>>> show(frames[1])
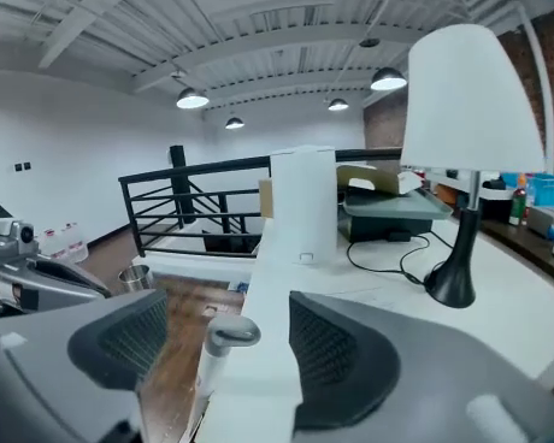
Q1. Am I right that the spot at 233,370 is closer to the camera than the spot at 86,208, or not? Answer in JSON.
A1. {"value": true}

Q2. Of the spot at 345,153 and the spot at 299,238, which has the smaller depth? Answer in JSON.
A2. {"value": "spot at 299,238"}

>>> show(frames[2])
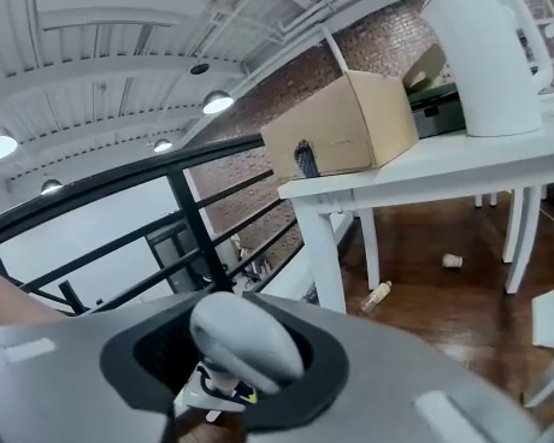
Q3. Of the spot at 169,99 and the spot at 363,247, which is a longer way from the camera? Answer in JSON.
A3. {"value": "spot at 169,99"}

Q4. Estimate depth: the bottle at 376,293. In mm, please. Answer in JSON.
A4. {"value_mm": 910}

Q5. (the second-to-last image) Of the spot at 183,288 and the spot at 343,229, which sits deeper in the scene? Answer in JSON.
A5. {"value": "spot at 183,288"}

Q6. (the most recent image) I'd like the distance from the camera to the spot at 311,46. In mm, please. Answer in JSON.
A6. {"value_mm": 2318}

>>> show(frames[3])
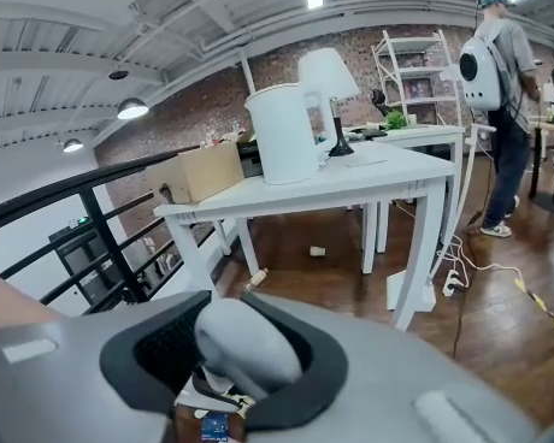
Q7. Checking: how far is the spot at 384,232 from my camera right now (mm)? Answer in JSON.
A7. {"value_mm": 1187}

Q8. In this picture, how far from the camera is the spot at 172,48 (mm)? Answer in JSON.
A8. {"value_mm": 2008}

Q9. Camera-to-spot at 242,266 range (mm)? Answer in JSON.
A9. {"value_mm": 1408}

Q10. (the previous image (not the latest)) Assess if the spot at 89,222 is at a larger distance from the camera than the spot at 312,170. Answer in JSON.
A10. {"value": true}

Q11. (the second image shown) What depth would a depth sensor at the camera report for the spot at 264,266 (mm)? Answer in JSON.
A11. {"value_mm": 4998}

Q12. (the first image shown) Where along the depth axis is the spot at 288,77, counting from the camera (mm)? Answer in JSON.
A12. {"value_mm": 3785}

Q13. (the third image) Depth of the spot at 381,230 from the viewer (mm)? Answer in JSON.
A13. {"value_mm": 1183}

